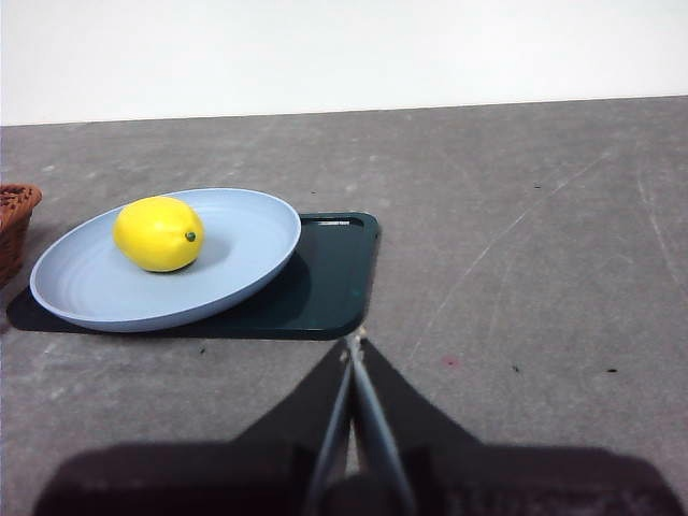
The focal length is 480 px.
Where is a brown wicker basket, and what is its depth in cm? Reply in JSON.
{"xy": [17, 198], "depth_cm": 39.0}
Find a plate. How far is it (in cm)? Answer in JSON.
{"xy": [84, 282], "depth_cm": 36.9}
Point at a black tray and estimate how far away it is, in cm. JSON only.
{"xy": [316, 300], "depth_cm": 34.3}
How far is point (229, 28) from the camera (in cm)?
69.4
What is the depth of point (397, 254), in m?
0.394
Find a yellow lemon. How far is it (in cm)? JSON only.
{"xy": [156, 230], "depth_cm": 34.9}
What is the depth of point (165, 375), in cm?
30.1
